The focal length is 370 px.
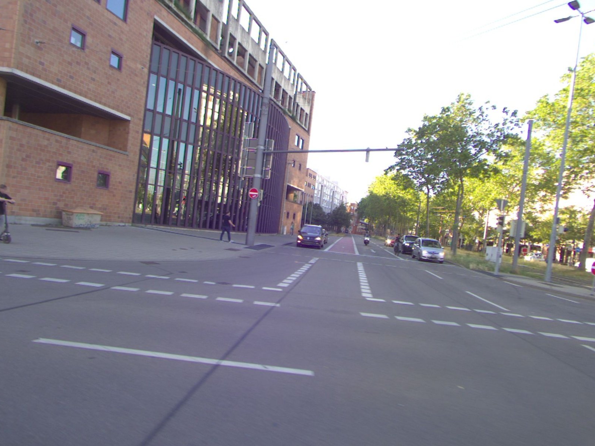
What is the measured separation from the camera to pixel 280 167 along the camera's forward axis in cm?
3779

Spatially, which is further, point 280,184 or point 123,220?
point 280,184

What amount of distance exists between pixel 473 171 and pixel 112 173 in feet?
82.8

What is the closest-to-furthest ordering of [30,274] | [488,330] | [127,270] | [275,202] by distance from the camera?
[488,330] < [30,274] < [127,270] < [275,202]

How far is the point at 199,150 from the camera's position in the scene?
2677 centimetres

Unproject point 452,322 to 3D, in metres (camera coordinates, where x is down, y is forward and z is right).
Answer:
(1.94, 7.41, 3.15)

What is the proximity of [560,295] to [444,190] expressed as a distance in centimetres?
2731

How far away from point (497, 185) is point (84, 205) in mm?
48480

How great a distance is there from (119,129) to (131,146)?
116 cm

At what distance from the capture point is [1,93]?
17.2 metres

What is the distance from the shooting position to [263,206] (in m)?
34.1

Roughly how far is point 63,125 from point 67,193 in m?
6.24

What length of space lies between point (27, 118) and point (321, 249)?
20686mm

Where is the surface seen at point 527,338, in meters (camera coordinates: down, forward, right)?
(2.02, 6.61, 4.17)

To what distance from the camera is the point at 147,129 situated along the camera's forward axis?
24.3 metres

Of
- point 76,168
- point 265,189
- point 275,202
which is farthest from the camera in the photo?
point 275,202

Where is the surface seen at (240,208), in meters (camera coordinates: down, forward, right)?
(-1.17, 30.76, -4.76)

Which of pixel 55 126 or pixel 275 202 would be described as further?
pixel 275 202

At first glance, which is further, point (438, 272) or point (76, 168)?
point (76, 168)

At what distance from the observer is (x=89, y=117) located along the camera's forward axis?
2224cm

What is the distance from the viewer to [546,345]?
6279 mm

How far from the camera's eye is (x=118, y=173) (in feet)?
72.0

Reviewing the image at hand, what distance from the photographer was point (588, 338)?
7299 mm
